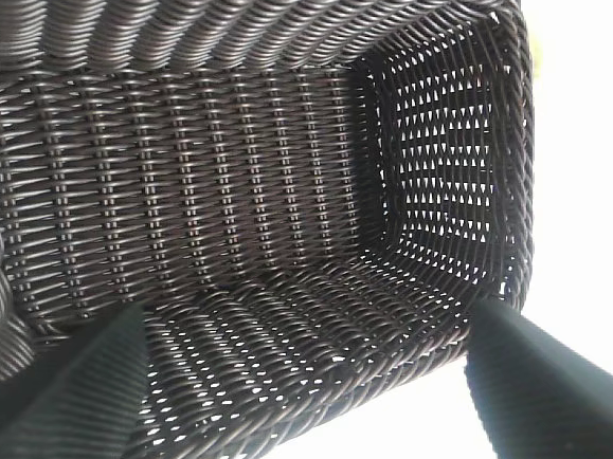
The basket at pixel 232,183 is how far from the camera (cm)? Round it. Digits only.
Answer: 31
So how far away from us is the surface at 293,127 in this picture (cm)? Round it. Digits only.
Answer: 33
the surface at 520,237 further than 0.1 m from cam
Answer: Yes
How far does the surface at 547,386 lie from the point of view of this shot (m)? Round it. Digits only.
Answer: 0.08
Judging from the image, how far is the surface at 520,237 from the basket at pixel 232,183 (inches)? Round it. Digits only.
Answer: 6
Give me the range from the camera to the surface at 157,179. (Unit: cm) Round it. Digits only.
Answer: 29
